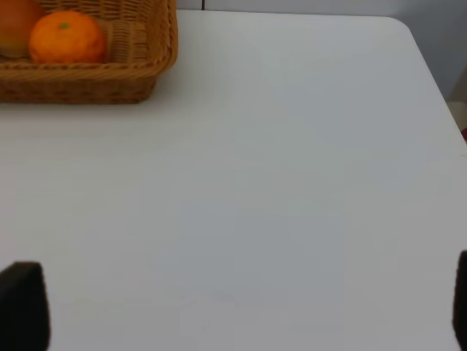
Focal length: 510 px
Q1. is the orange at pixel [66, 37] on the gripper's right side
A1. Nope

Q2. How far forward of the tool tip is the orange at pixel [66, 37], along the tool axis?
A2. Estimated 40.6 centimetres.

